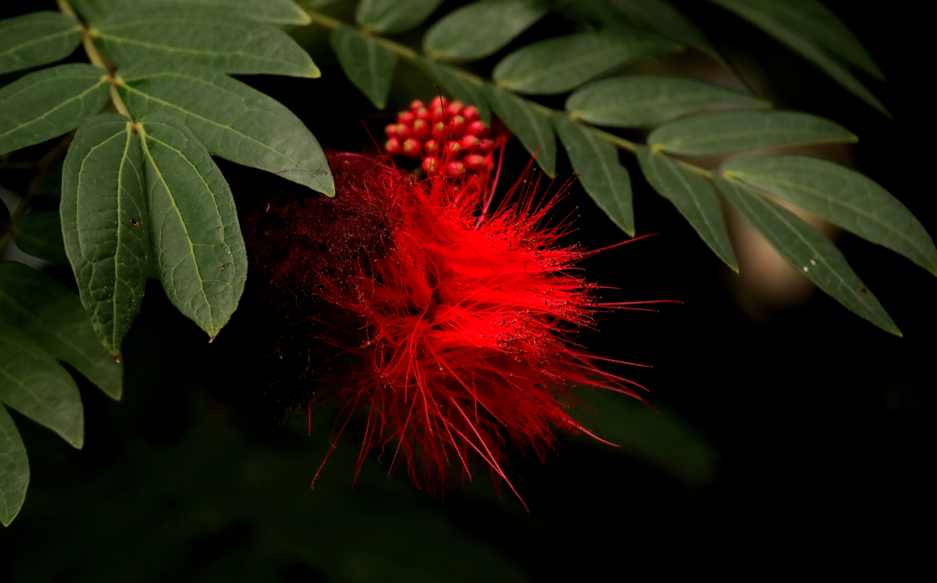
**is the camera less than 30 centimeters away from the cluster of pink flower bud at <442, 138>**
Yes.

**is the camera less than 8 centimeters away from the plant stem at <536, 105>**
No.

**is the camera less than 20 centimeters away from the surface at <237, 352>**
Yes.

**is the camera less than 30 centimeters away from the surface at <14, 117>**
Yes.

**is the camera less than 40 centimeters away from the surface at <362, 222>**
Yes.

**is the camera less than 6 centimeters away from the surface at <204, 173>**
No.

